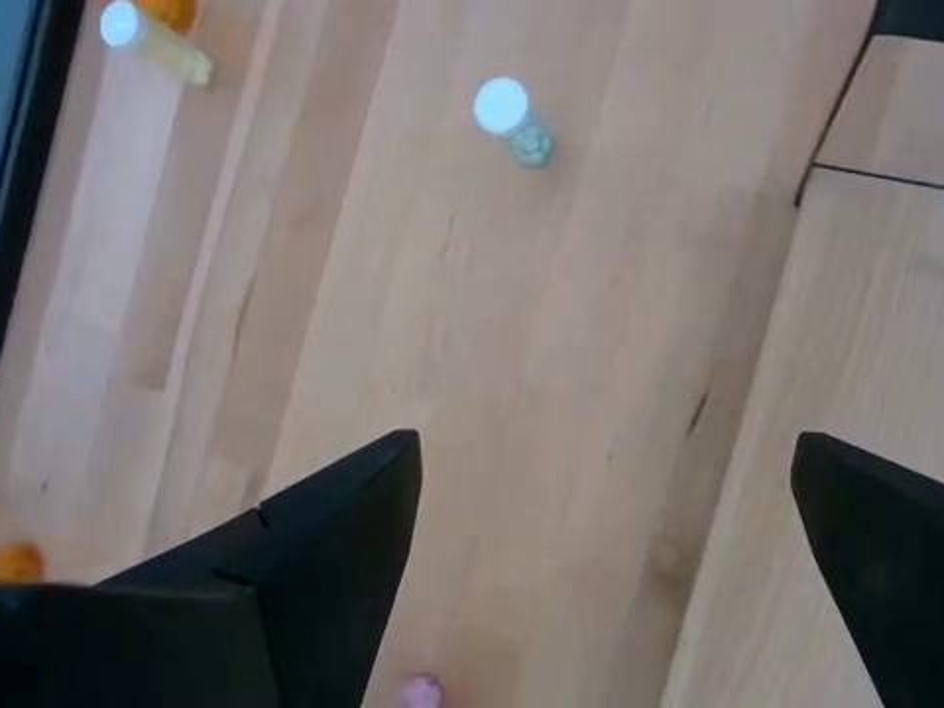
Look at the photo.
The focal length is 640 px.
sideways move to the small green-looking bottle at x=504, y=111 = Left 3 centimeters
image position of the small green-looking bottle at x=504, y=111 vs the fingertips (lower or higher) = Higher
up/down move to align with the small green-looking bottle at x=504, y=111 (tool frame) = Up 6 centimeters
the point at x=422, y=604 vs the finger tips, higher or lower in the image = Lower
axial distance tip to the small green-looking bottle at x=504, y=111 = 23 centimeters
